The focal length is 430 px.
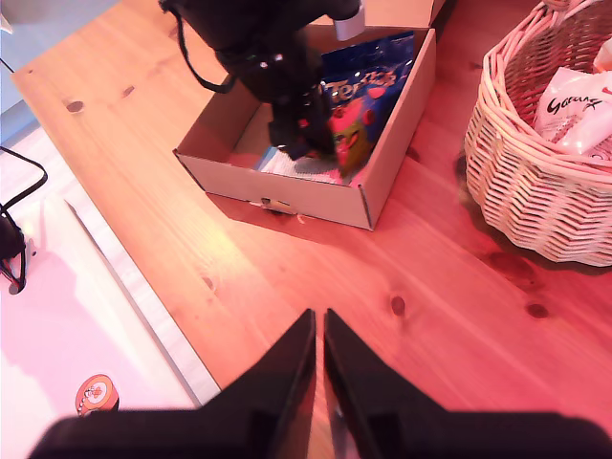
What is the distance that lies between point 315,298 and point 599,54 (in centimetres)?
28.6

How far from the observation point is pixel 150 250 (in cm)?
45.6

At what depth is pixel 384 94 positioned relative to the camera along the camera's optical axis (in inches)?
16.70

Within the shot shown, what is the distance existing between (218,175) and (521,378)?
0.310m

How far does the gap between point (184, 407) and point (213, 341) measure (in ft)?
0.188

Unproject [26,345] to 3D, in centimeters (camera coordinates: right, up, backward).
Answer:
(-27.8, -11.1, -42.2)

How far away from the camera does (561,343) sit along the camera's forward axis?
0.315m

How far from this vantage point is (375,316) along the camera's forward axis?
358 mm

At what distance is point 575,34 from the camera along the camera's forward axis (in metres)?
0.357

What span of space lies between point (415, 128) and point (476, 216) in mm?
121

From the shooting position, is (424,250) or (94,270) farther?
(94,270)

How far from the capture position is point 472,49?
1.643 feet

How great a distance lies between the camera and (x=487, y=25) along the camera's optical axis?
20.35 inches

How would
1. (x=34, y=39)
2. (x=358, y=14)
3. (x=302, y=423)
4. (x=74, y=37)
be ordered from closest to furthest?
(x=302, y=423) → (x=358, y=14) → (x=74, y=37) → (x=34, y=39)

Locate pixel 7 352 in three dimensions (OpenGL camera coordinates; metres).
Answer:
(-0.299, -0.118, -0.424)

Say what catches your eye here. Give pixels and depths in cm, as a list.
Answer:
- bag (355, 115): 41.0 cm
- white packet (573, 104): 29.3 cm
- box (382, 163): 37.7 cm
- basket (535, 182): 28.3 cm

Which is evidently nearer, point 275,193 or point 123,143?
point 275,193

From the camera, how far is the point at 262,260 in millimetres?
415
